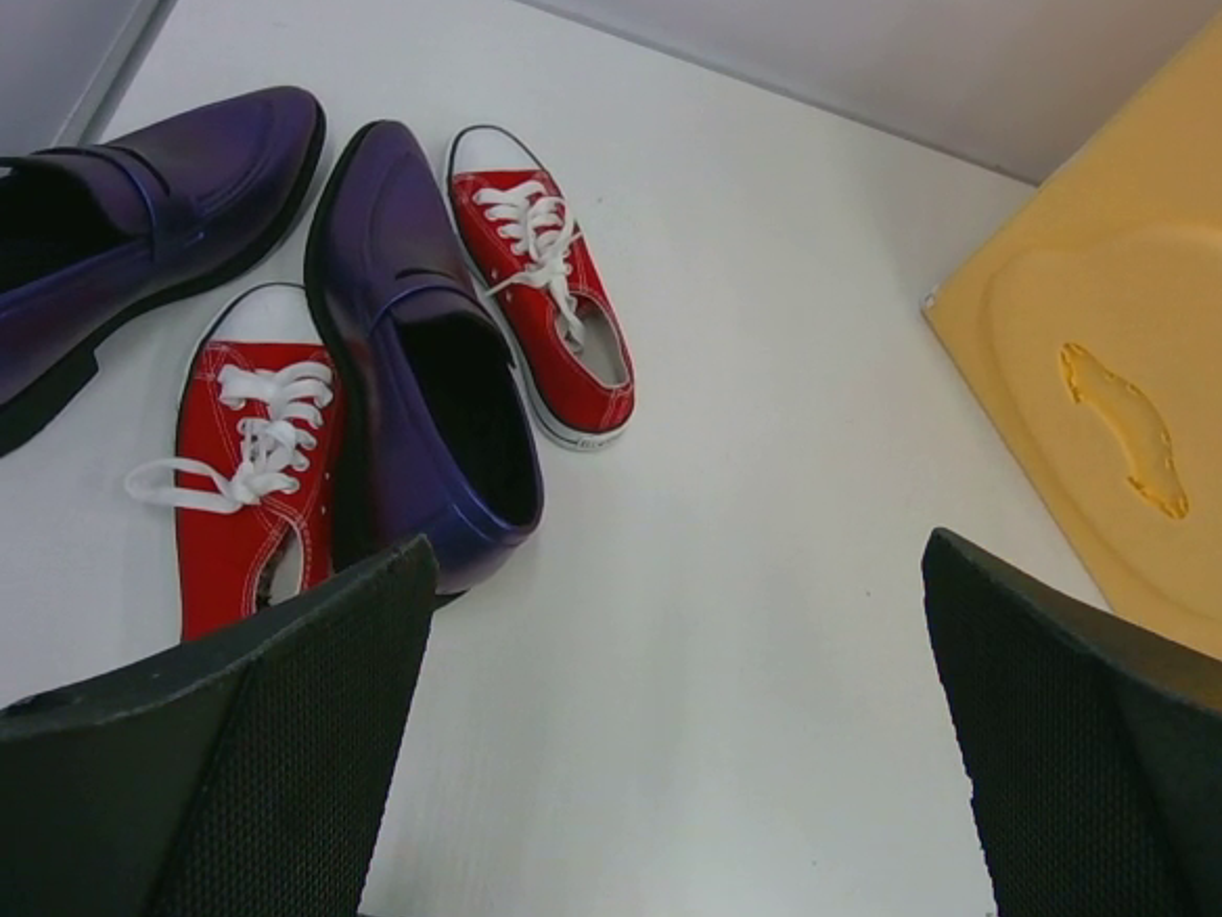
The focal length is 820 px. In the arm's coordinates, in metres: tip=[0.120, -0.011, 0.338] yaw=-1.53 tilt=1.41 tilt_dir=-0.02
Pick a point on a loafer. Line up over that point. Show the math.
Loafer: pixel (419, 356)
Where the gripper would land: (451, 779)
Gap right in the image ~ -0.052 m
Gap up in the image ~ 0.190 m
Image right, in the arm's axes = (cos(yaw), sin(yaw)) = (cos(-1.53), sin(-1.53)) = (0.041, -0.999)
Image up, in the arm's axes = (-sin(yaw), cos(yaw)) = (0.999, 0.041)
Move = gap right * image right + gap up * image up = -0.052 * (0.041, -0.999) + 0.190 * (0.999, 0.041) = (0.188, 0.060) m
Target = tip + move = (0.120, -0.011) + (0.188, 0.060) = (0.308, 0.049) m
Distance to move = sqrt(0.188**2 + 0.060**2) = 0.197 m
Lined up already (within 0.02 m)? 0.197 >= 0.02, so no
